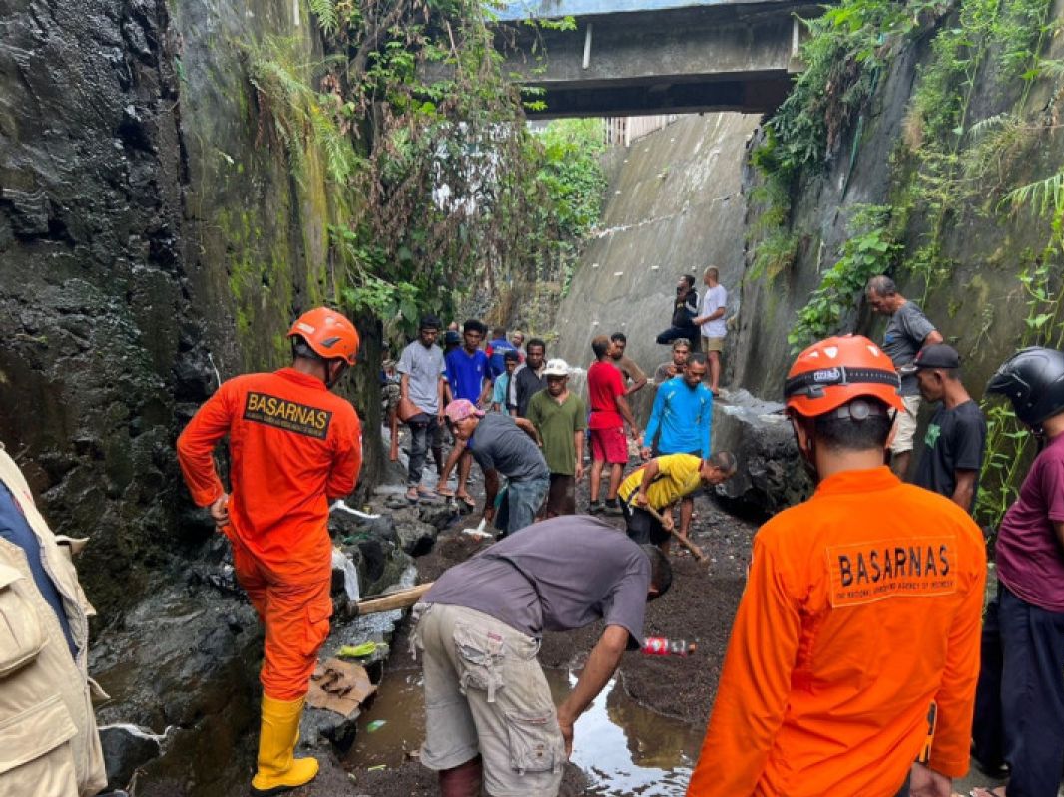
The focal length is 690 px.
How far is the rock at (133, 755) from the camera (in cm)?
256.1
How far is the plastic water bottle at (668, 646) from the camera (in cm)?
289.8
